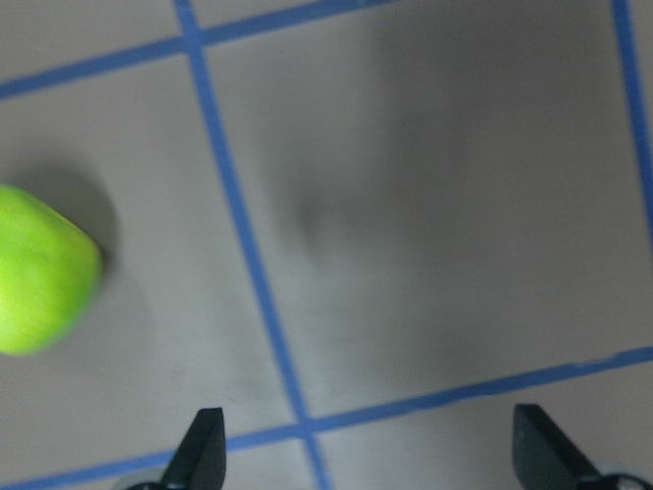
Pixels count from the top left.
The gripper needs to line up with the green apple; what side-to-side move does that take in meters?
Left 0.159 m.

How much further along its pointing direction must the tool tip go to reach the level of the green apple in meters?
Around 0.091 m.

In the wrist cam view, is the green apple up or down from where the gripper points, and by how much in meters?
Up 0.038 m.

